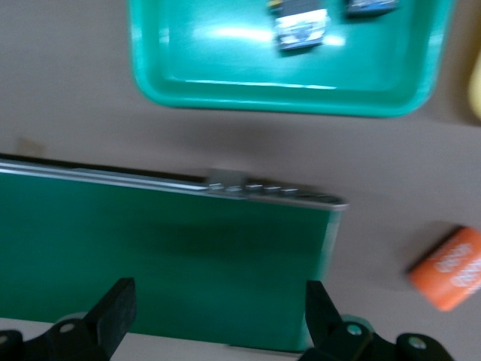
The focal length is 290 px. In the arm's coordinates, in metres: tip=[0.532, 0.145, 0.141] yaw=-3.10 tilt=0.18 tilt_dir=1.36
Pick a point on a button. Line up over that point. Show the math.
Button: at (301, 26)
Where the gripper would land: (232, 227)
Offset right in the image ≈ 0.055 m
Offset up in the image ≈ 0.156 m
Image right, in the arm's axes = (cos(yaw), sin(yaw)) = (cos(-3.10), sin(-3.10)) = (-0.999, -0.042)
Image up, in the arm's axes = (-sin(yaw), cos(yaw)) = (0.042, -0.999)
Move = offset right * image right + offset up * image up = 0.055 * (-0.999, -0.042) + 0.156 * (0.042, -0.999) = (-0.048, -0.158) m
Goal = tip + move = (0.532, 0.145) + (-0.048, -0.158) = (0.484, -0.013) m
Distance to move = sqrt((-0.048)^2 + (-0.158)^2) = 0.165 m
Lined up before moving (within 0.02 m)? 0.165 >= 0.02, so no
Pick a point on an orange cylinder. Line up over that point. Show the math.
Orange cylinder: at (449, 269)
Where the gripper would land: (232, 227)
Offset right in the image ≈ 0.213 m
Offset up in the image ≈ -0.064 m
Image right, in the arm's axes = (cos(yaw), sin(yaw)) = (cos(-3.10), sin(-3.10)) = (-0.999, -0.042)
Image up, in the arm's axes = (-sin(yaw), cos(yaw)) = (0.042, -0.999)
Move = offset right * image right + offset up * image up = 0.213 * (-0.999, -0.042) + (-0.064) * (0.042, -0.999) = (-0.215, 0.055) m
Goal = tip + move = (0.532, 0.145) + (-0.215, 0.055) = (0.317, 0.200) m
Distance to move = sqrt((-0.215)^2 + 0.055^2) = 0.222 m
Lined up before moving (within 0.02 m)? 0.222 >= 0.02, so no
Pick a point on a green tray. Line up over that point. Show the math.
Green tray: at (225, 90)
Where the gripper would land: (232, 227)
Offset right in the image ≈ -0.007 m
Offset up in the image ≈ 0.108 m
Image right, in the arm's axes = (cos(yaw), sin(yaw)) = (cos(-3.10), sin(-3.10)) = (-0.999, -0.042)
Image up, in the arm's axes = (-sin(yaw), cos(yaw)) = (0.042, -0.999)
Move = offset right * image right + offset up * image up = -0.007 * (-0.999, -0.042) + 0.108 * (0.042, -0.999) = (0.012, -0.108) m
Goal = tip + move = (0.532, 0.145) + (0.012, -0.108) = (0.544, 0.037) m
Distance to move = sqrt(0.012^2 + (-0.108)^2) = 0.109 m
Lined up before moving (within 0.02 m)? 0.109 >= 0.02, so no
